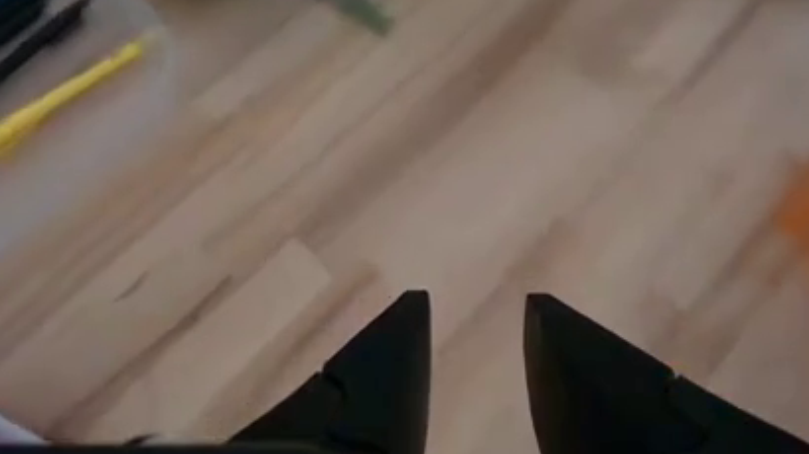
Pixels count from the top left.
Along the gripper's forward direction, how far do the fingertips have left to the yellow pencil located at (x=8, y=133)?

~30.9 centimeters

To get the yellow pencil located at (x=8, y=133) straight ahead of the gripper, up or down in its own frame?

down

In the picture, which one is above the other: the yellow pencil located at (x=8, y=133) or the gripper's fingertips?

the yellow pencil located at (x=8, y=133)

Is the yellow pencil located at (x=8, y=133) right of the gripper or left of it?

left

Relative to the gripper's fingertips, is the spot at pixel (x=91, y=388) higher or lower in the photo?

lower

